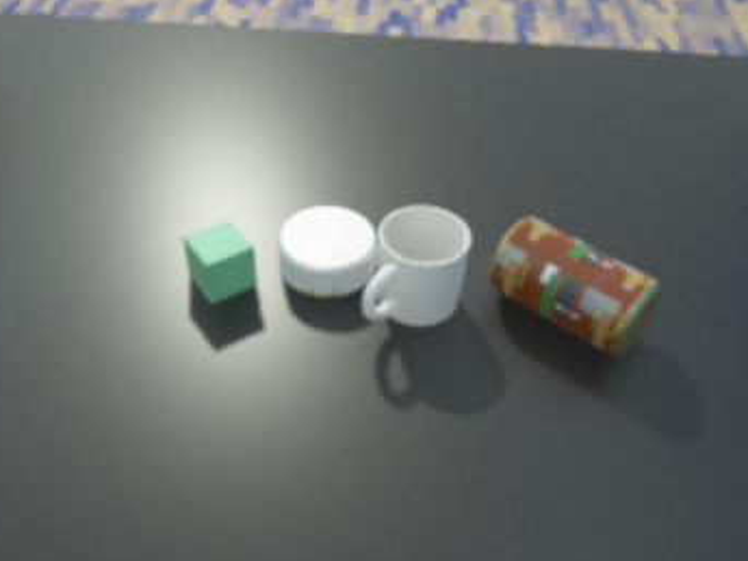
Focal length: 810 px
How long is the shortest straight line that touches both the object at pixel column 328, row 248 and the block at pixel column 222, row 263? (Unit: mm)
22 mm.
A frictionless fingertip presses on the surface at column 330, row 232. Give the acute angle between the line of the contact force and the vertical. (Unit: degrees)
0 degrees.
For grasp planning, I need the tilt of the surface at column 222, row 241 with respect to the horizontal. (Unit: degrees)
0 degrees.
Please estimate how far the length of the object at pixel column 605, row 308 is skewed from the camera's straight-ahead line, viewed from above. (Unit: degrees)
52 degrees.
